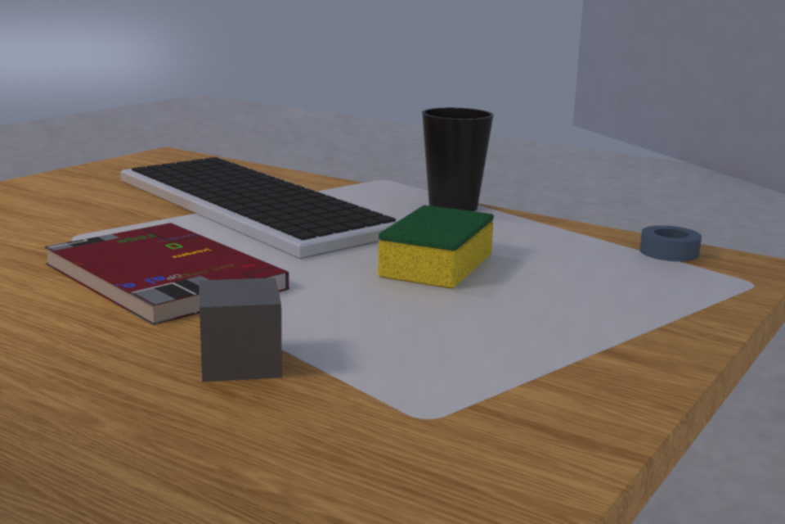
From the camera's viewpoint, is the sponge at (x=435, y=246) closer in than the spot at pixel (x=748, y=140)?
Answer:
yes
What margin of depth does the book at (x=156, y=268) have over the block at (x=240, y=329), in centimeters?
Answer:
My estimate is 16.7 cm.
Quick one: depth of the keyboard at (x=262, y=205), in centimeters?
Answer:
It's roughly 98.4 cm from the lens.
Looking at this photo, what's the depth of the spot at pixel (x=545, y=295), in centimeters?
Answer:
I'd say 80.4 cm.
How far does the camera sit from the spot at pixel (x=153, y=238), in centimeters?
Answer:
87.0 cm.
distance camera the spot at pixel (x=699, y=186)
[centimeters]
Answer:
Around 472.2 cm.
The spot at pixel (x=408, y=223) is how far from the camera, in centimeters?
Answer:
That's 85.2 cm.
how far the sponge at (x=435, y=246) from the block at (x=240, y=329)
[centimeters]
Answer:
Estimated: 23.1 cm.
